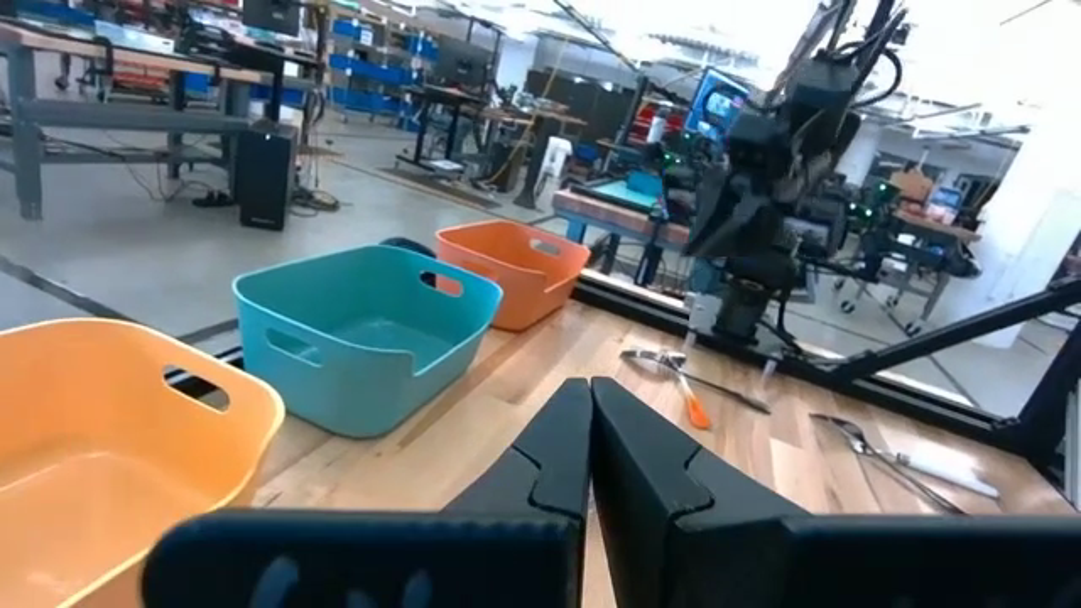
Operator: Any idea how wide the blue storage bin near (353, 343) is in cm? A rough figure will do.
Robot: 21cm
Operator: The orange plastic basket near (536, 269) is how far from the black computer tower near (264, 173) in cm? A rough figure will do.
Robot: 312cm
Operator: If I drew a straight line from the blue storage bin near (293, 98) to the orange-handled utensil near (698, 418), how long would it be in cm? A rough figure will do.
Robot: 494cm
